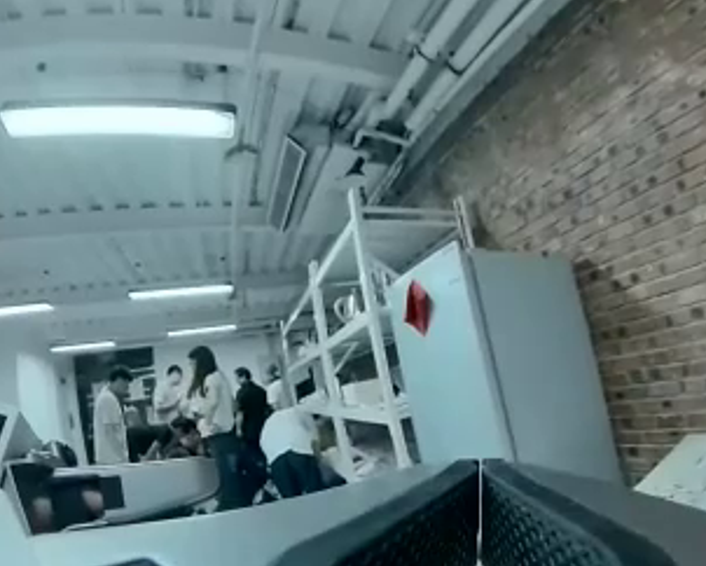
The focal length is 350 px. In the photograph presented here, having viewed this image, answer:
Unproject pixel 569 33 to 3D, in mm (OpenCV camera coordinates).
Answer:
(817, -1077, 1116)

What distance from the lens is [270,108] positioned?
2.251 m

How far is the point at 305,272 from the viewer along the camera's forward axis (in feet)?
15.216

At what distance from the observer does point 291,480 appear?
7.655 ft

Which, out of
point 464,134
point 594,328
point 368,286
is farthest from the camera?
point 464,134

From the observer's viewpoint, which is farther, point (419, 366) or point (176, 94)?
point (176, 94)

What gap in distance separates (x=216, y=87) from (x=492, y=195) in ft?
5.561

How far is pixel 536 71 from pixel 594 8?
379mm

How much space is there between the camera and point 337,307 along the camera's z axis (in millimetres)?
1961

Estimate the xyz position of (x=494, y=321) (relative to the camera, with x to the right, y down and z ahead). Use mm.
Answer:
(396, 112, 950)

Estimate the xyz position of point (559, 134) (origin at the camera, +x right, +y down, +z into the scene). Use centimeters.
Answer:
(80.5, -63.0, 121.5)

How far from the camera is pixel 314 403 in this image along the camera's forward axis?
116.55 inches

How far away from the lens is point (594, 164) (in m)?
1.071

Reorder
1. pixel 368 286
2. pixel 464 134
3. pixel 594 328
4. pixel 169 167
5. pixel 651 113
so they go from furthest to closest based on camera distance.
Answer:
pixel 169 167, pixel 464 134, pixel 368 286, pixel 594 328, pixel 651 113

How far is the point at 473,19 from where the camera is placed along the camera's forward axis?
132.0 centimetres

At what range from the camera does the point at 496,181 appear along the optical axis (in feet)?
5.264

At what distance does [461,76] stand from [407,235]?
83.5 centimetres

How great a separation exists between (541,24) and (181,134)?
1.800 m

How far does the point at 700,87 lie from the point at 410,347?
132.9cm

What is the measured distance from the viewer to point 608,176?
101.7 centimetres

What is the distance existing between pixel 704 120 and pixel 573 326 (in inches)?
32.48

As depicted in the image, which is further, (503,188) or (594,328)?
(503,188)
